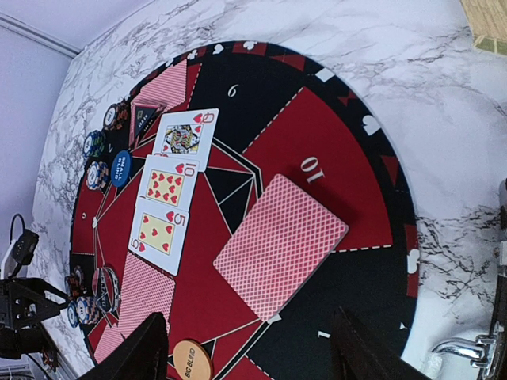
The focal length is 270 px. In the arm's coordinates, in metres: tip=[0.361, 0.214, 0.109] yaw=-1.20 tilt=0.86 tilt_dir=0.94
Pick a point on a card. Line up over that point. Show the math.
Card: at (168, 180)
Spot straight below the gripper: (323, 291)
Offset right in the picture ≈ -0.155 m
Offset up in the picture ≈ 0.102 m
Picture right, in the arm's axes = (cos(yaw), sin(yaw)) = (cos(-1.20), sin(-1.20)) = (0.362, -0.932)
Picture up, in the arm's axes = (-sin(yaw), cos(yaw)) = (0.932, 0.362)
Move = offset right × picture right + offset up × picture up = -0.155 × (0.362, -0.932) + 0.102 × (0.932, 0.362) = (0.039, 0.181) m
Goal = tip + move = (0.361, 0.214) + (0.039, 0.181) = (0.400, 0.395) m
Length of the move = √(0.039² + 0.181²) = 0.185 m
Lined up before the move (within 0.02 m)? 0.185 ≥ 0.02, so no
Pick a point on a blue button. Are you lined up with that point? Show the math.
Blue button: at (122, 164)
Spot straight below the gripper: (323, 291)
Offset right in the picture ≈ -0.244 m
Offset up in the picture ≈ 0.136 m
Picture right, in the arm's axes = (cos(yaw), sin(yaw)) = (cos(-1.20), sin(-1.20)) = (0.362, -0.932)
Picture up, in the arm's axes = (-sin(yaw), cos(yaw)) = (0.932, 0.362)
Move = offset right × picture right + offset up × picture up = -0.244 × (0.362, -0.932) + 0.136 × (0.932, 0.362) = (0.038, 0.277) m
Goal = tip + move = (0.361, 0.214) + (0.038, 0.277) = (0.399, 0.491) m
Length of the move = √(0.038² + 0.277²) = 0.280 m
Lined up (within 0.02 m)? 0.280 ≥ 0.02, so no
